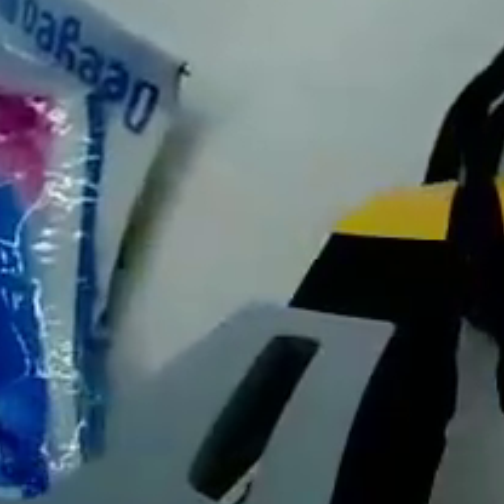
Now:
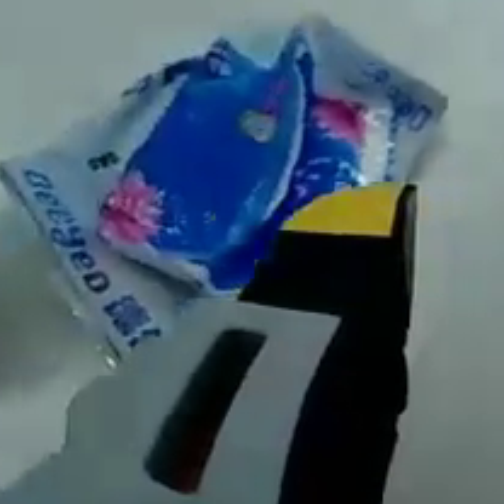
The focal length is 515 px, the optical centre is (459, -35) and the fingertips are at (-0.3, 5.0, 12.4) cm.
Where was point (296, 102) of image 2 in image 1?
out of view
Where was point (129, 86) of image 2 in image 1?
out of view
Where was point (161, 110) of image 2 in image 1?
out of view
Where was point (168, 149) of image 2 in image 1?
out of view
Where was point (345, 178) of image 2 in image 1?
[8, 268]
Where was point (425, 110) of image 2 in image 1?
[147, 87]
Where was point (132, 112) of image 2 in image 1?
out of view
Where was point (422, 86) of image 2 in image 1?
[138, 43]
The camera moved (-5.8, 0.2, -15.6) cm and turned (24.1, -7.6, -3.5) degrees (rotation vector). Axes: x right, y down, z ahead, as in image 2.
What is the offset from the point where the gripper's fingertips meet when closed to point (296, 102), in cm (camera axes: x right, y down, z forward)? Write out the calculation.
Same point in image 1: out of view, so can't triangulate
Depth ~ 20.5 cm
Right of the camera ~ -6.9 cm
Down from the camera ~ 5.8 cm
Offset = (right, down, depth) - fingertips = (-6.9, 5.8, 20.5) - (-0.3, 5.0, 12.4) = (-6.6, 0.8, 8.1) cm
Would closing now pinch that exact spot? no
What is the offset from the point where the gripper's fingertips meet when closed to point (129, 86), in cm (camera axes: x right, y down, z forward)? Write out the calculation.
Same point in image 1: out of view, so can't triangulate
Depth ~ 21.8 cm
Right of the camera ~ -16.9 cm
Down from the camera ~ 6.2 cm
Offset = (right, down, depth) - fingertips = (-16.9, 6.2, 21.8) - (-0.3, 5.0, 12.4) = (-16.6, 1.2, 9.4) cm
Would closing now pinch that exact spot? no
